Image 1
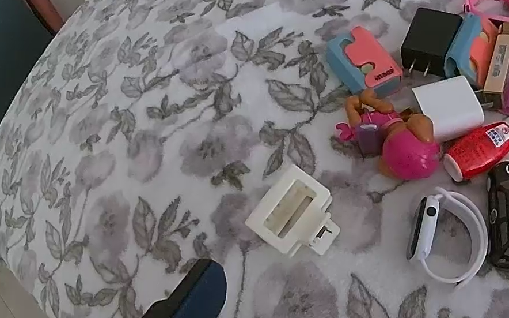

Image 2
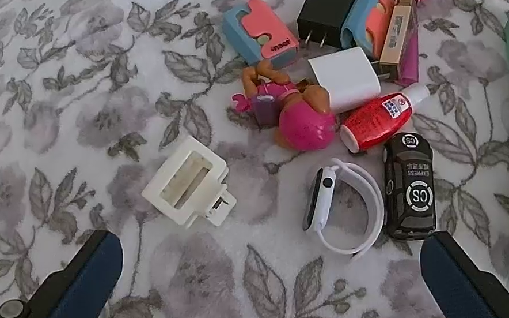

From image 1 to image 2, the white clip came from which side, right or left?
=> right
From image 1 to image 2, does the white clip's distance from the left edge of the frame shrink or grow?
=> shrink
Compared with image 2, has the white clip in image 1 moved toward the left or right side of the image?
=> right
